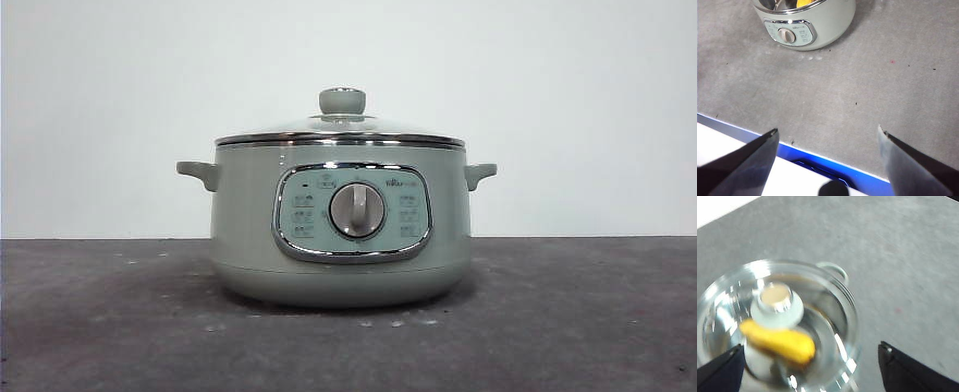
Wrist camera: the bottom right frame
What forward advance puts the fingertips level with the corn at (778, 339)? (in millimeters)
261 millimeters.
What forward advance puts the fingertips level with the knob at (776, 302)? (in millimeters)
203 millimeters.
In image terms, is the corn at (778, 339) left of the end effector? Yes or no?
Yes.
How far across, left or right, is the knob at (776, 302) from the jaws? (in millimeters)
Left 44 millimeters.
